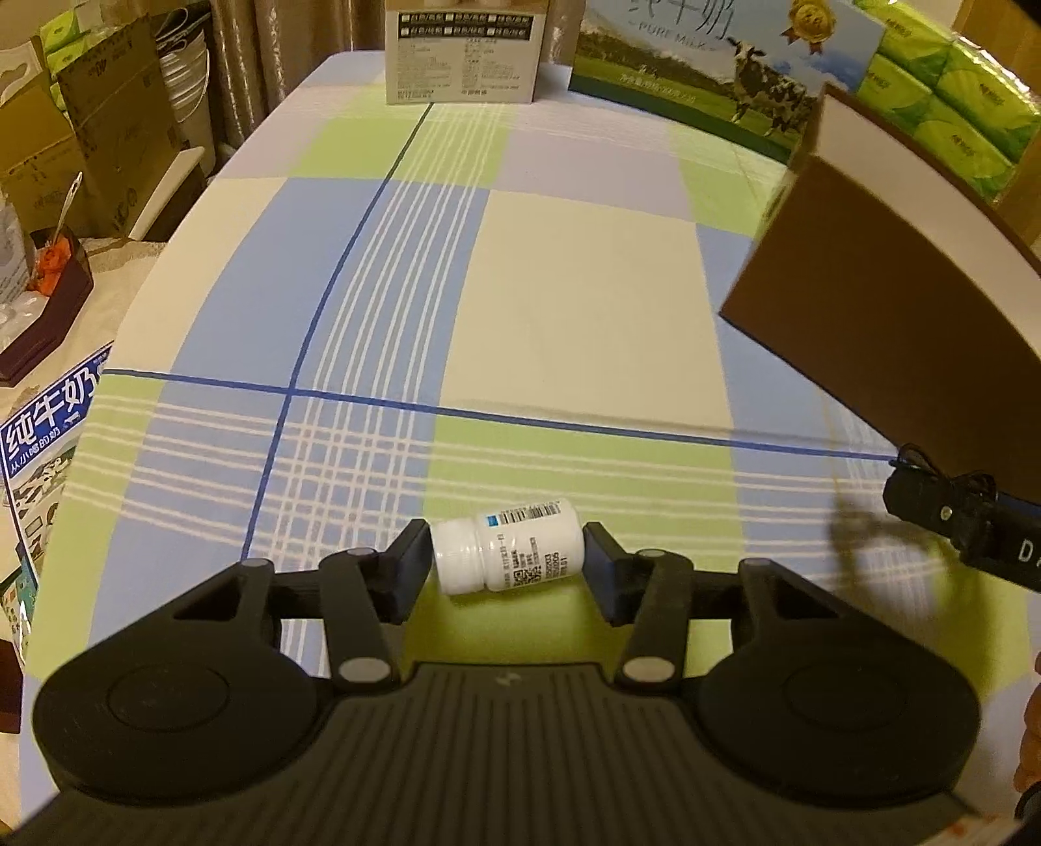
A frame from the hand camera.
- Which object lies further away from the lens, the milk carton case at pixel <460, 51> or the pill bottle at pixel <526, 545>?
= milk carton case
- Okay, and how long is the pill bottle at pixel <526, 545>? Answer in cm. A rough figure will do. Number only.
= 4
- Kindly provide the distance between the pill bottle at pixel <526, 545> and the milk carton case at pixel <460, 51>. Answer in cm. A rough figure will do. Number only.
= 39
